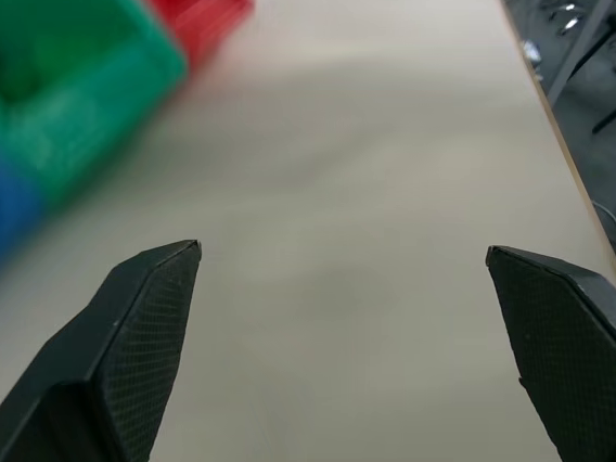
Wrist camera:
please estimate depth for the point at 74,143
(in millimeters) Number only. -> 173
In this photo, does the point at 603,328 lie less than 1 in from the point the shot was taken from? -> No.
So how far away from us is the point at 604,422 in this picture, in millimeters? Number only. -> 62
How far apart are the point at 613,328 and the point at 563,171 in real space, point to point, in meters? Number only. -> 0.227
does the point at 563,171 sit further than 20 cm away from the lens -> Yes.
